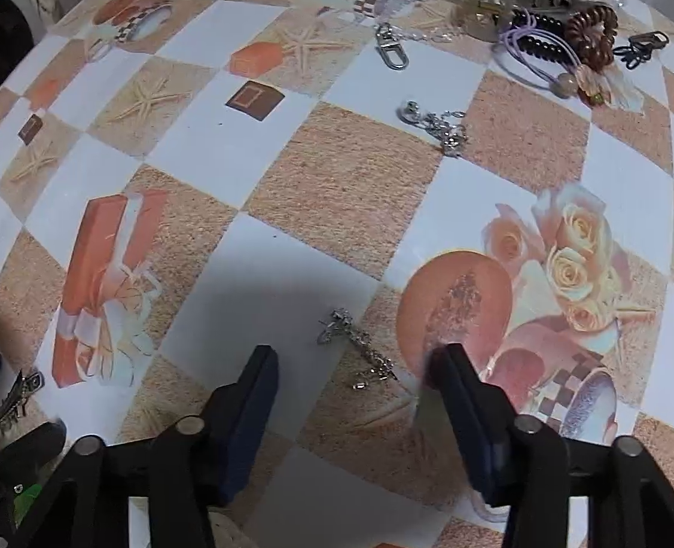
Which lies at the greater depth: the surface at (x=186, y=182) or the surface at (x=222, y=528)?
Answer:
the surface at (x=186, y=182)
Is the surface at (x=401, y=130) less than 3 inches from the camera?
Answer:
no
Can you estimate how far the surface at (x=222, y=528) is from the surface at (x=314, y=119), in inches?
Answer:
6.9 inches
Which has the larger depth value, the surface at (x=113, y=512) or the surface at (x=314, y=119)?
Answer:
the surface at (x=314, y=119)
In terms of distance from the camera, does the surface at (x=432, y=436) exceed the surface at (x=374, y=81)?
Answer:
no
